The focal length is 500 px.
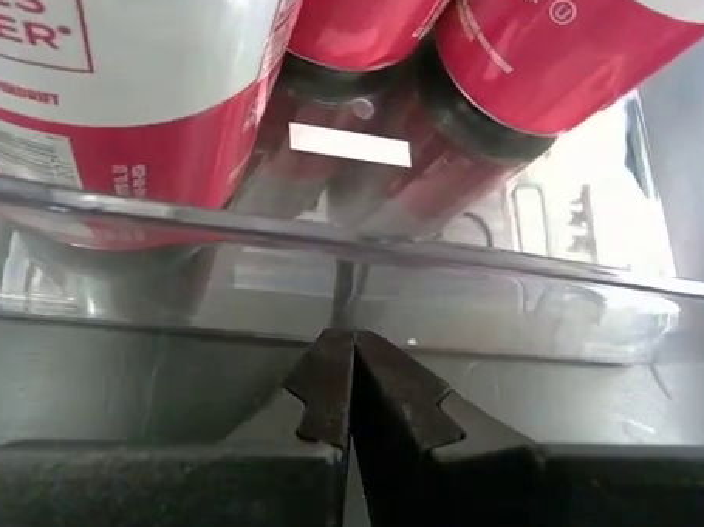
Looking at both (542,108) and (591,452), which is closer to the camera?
(591,452)

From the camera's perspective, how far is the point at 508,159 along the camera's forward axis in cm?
17.8

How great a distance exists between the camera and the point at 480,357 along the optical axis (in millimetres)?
154

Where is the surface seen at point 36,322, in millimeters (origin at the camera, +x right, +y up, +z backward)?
(-76, -14, -114)

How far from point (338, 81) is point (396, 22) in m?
0.03

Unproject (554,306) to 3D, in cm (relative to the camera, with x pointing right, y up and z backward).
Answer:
(6.5, -1.4, -17.0)

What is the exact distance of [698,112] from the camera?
23.6 centimetres

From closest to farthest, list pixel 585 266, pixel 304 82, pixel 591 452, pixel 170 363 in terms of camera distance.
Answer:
1. pixel 591 452
2. pixel 170 363
3. pixel 304 82
4. pixel 585 266

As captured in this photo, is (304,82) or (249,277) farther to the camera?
(304,82)

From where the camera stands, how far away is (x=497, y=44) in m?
0.15

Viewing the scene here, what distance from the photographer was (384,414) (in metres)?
0.07

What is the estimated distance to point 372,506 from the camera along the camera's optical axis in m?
0.08

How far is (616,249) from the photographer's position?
0.613ft

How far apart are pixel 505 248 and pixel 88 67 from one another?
0.14m

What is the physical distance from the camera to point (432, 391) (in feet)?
0.24

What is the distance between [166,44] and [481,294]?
121 mm

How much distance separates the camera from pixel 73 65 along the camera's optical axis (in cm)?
6.7

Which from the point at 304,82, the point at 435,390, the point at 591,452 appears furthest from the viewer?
the point at 304,82

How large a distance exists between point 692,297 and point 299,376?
17.7 cm

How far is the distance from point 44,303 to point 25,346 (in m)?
0.01

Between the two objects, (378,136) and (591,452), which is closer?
(591,452)

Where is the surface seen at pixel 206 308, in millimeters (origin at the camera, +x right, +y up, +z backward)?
(-38, -12, -129)

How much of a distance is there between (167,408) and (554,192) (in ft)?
0.48
